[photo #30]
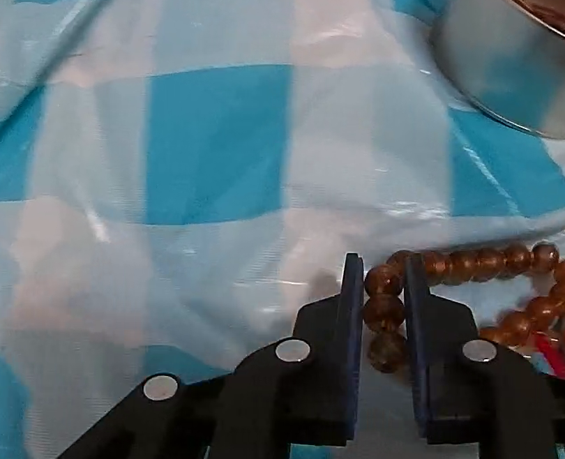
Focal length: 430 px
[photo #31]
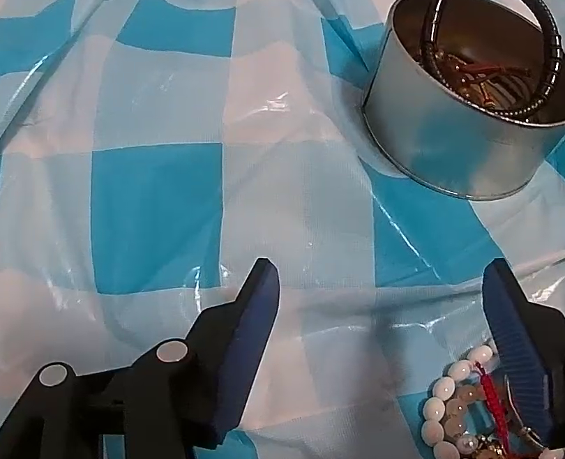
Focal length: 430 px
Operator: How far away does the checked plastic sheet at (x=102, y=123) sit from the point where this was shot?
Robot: 16.3 centimetres.
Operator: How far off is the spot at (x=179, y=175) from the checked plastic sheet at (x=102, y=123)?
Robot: 4.1 centimetres.
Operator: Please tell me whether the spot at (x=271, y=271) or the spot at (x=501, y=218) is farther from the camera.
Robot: The spot at (x=501, y=218).
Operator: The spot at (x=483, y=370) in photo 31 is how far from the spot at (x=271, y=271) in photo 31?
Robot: 9.3 centimetres.
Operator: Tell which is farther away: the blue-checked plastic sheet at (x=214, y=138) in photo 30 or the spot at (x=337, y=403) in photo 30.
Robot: The blue-checked plastic sheet at (x=214, y=138) in photo 30.
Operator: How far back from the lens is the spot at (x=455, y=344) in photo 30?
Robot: 8.1 centimetres.
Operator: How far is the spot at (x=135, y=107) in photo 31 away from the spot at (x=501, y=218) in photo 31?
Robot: 16.3 centimetres.
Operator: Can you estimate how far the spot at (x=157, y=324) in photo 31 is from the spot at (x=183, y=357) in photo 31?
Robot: 7.7 centimetres.
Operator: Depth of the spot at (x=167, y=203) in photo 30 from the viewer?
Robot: 15.2 centimetres.
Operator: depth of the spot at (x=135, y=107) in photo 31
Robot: 16.5 centimetres.
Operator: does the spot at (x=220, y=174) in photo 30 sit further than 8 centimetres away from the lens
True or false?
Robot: True.
